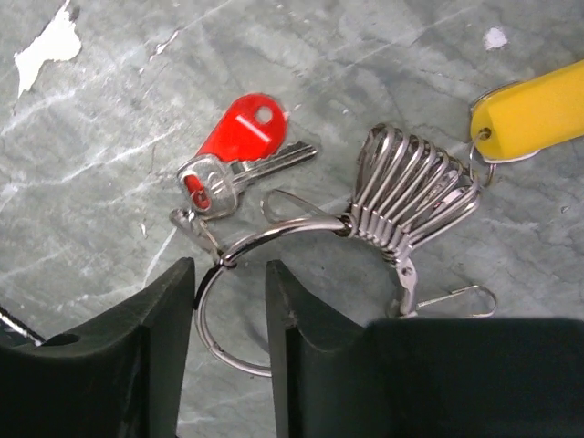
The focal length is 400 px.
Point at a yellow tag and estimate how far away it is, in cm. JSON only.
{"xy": [544, 111], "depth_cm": 11.9}
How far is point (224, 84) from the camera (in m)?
0.139
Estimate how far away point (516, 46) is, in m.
0.120
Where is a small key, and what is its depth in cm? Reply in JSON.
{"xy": [213, 180], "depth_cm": 15.2}
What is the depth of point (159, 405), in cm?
9.4
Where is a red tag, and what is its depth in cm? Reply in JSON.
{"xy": [245, 139], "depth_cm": 14.3}
